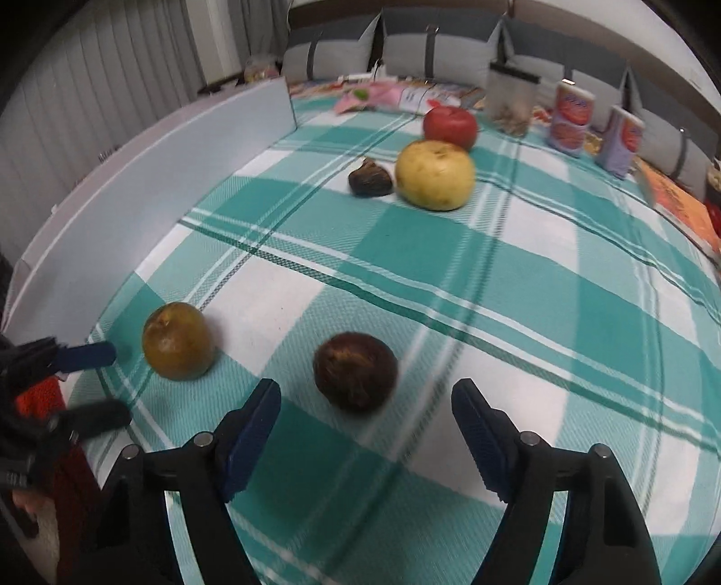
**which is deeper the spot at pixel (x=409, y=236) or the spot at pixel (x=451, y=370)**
The spot at pixel (x=409, y=236)

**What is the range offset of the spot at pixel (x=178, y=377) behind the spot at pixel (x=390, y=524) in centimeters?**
3.0 centimetres

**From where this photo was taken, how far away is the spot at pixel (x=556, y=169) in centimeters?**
26.4 centimetres

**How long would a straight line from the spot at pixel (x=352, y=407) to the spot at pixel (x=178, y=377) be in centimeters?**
10.2 centimetres

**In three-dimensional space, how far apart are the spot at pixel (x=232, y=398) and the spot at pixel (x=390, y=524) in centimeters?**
11.0 centimetres

